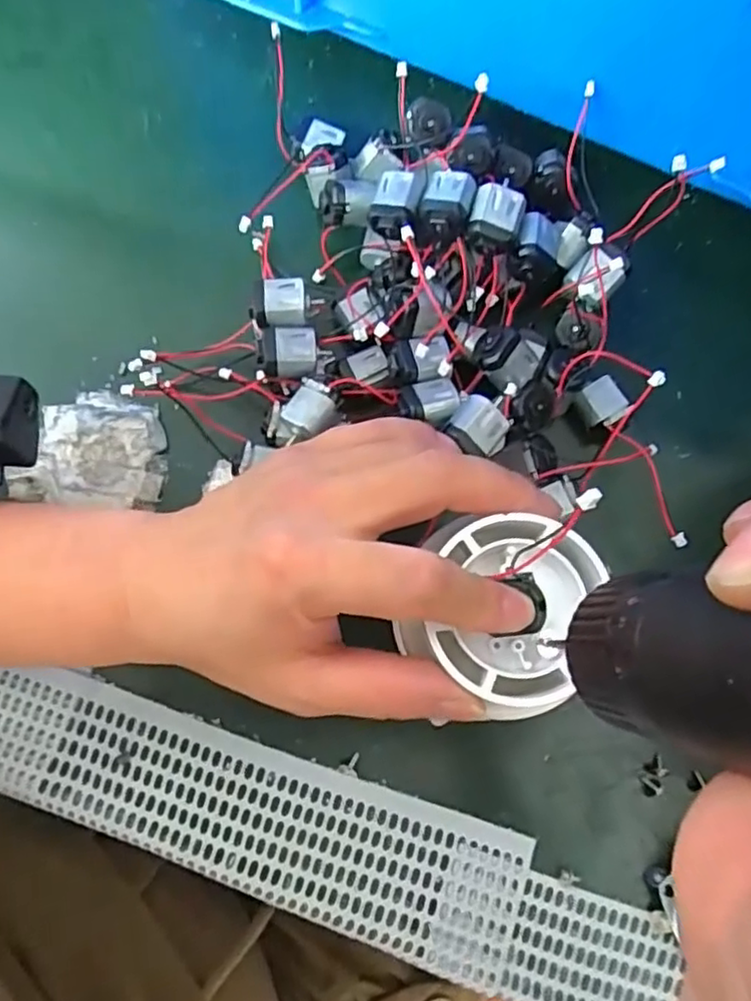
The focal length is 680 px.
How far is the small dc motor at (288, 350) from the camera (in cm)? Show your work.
Edge pixels: (259, 353), (327, 353)
Actual size ~ 2.7 cm
Apparent size = 327 - 259 = 68 px
Depth = focal length * actual size / apparent size = 680 * 2.7 / 68 = 27.0 cm
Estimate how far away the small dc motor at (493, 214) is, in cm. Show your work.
Edge pixels: (505, 185), (488, 244)
Actual size ~ 2.3 cm
Apparent size = sqrt((505 - 488)**2 + (244 - 185)**2) = 61 px
Depth = focal length * actual size / apparent size = 680 * 2.3 / 61 = 25.6 cm
